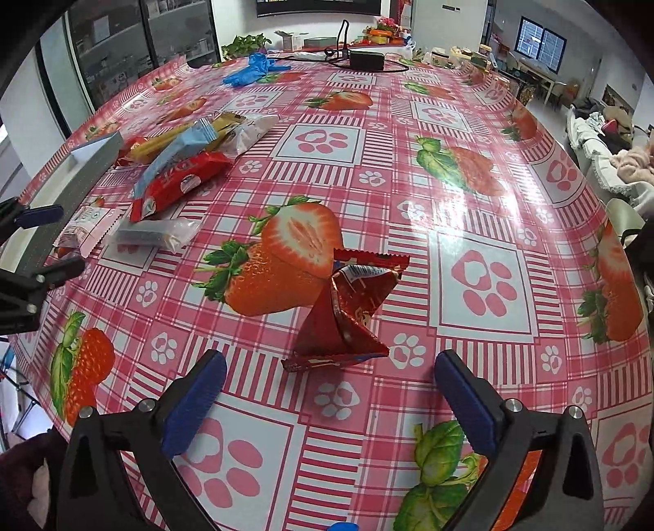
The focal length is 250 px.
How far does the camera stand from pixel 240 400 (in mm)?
99

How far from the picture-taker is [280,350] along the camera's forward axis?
0.112 m

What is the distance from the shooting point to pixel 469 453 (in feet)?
0.270

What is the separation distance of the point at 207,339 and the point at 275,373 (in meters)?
0.040

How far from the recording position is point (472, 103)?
27.1 centimetres

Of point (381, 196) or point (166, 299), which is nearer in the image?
point (166, 299)

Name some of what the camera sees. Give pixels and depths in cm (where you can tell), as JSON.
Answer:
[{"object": "clear packet", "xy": [155, 235]}, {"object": "black power adapter", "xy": [366, 57]}, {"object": "crumpled red snack wrapper", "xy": [348, 311], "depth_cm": 9.3}]

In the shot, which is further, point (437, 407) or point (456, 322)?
point (456, 322)

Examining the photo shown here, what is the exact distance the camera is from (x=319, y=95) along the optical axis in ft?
0.858

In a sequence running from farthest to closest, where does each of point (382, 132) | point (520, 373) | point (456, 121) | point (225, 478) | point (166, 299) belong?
point (456, 121), point (382, 132), point (166, 299), point (520, 373), point (225, 478)

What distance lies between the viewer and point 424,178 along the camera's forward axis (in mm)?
172

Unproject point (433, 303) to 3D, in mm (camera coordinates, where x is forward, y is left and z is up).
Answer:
(123, -54, -13)

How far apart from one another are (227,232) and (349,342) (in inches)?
4.19

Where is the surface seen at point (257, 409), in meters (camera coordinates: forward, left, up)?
(0.097, 0.032, -0.057)

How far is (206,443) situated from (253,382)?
40 mm

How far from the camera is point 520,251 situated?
13.7cm

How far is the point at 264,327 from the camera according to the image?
0.387 feet

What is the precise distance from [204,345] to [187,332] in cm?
1.3
